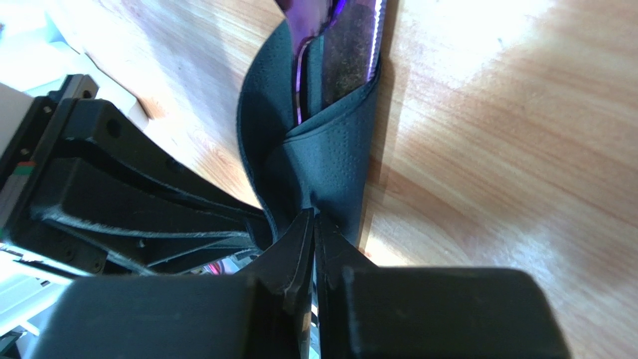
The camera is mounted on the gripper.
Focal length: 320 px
**Is it pixel (x=50, y=268) or pixel (x=475, y=174) that's farther from the camera? Answer in JSON.**
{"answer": "pixel (x=50, y=268)"}

**Can you tell me whether pixel (x=150, y=217) or pixel (x=529, y=263) is closer to the camera? Answer in JSON.**
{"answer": "pixel (x=529, y=263)"}

**Depth estimate for pixel (x=395, y=177), please. Answer in inches. Answer in JSON.**
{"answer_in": 4.2}

**depth of pixel (x=330, y=259)
Answer in inches. Answer in JSON.**
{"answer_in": 3.5}

**What's the distance to pixel (x=56, y=117) from the camera position, in inches? Answer in JSON.**
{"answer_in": 4.8}

**What is the true 3D distance from pixel (x=50, y=268) to pixel (x=475, y=174), in inches? Answer in JSON.**
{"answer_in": 6.2}

**Length of the straight line joining pixel (x=56, y=117) and pixel (x=529, y=263), in inches? Answer in JSON.**
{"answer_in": 6.6}

